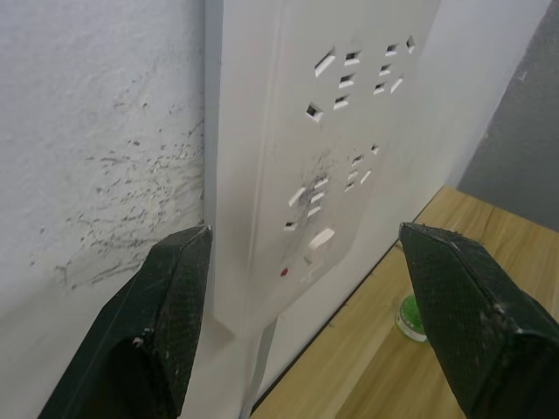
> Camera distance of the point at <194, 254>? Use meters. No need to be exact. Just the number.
0.08
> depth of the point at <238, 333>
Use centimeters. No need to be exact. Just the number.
15
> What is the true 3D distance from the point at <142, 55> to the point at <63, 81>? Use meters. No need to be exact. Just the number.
0.02
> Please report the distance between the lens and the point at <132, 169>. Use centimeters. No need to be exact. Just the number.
10
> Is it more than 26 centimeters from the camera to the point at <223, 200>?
No.
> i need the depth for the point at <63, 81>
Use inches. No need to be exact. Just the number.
3
